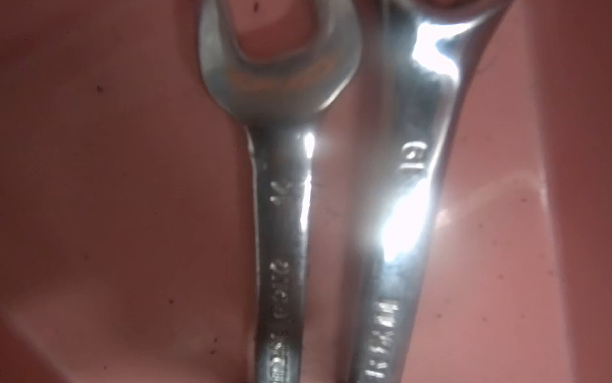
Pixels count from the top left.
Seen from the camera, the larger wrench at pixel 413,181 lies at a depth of 77 mm.
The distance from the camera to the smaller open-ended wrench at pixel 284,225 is 80 mm.
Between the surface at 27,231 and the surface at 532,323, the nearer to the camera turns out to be the surface at 27,231.
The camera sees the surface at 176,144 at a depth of 76 mm.
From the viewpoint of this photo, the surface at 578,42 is 69 mm away.
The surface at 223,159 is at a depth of 78 mm.
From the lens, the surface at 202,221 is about 83 mm away.
